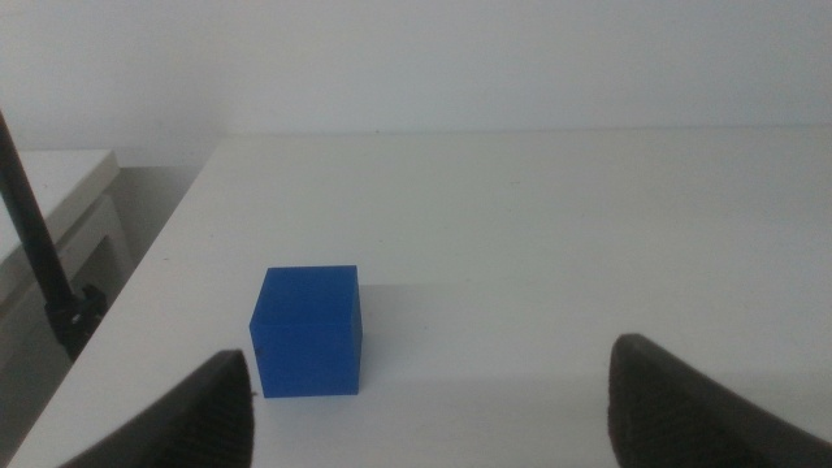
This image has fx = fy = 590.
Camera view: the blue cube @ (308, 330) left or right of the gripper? left
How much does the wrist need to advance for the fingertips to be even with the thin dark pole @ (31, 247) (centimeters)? 31.5 cm
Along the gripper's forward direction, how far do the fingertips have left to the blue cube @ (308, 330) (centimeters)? 16.0 cm
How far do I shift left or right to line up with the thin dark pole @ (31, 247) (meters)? 0.293 m left
